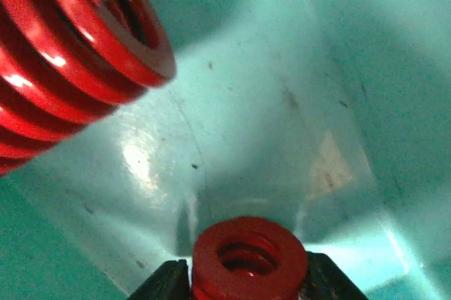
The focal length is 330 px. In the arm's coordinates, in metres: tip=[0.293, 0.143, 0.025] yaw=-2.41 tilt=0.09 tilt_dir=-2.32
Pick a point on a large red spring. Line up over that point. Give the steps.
Large red spring: pixel (67, 43)
Going straight down, the gripper lands at: (239, 269)
Offset right in the picture ≈ -0.026 m
Offset up in the picture ≈ 0.065 m
Picture right, in the arm's axes = (cos(yaw), sin(yaw)) = (cos(-2.41), sin(-2.41)) = (-0.744, -0.668)
Picture up, in the arm's axes = (-sin(yaw), cos(yaw)) = (0.668, -0.744)
Move = offset right × picture right + offset up × picture up = -0.026 × (-0.744, -0.668) + 0.065 × (0.668, -0.744) = (0.063, -0.031) m
New position = tip + move = (0.293, 0.143) + (0.063, -0.031) = (0.356, 0.112) m
Length of the move = √(0.063² + (-0.031)²) = 0.070 m
Lined up before the move (within 0.02 m)? 0.070 ≥ 0.02, so no
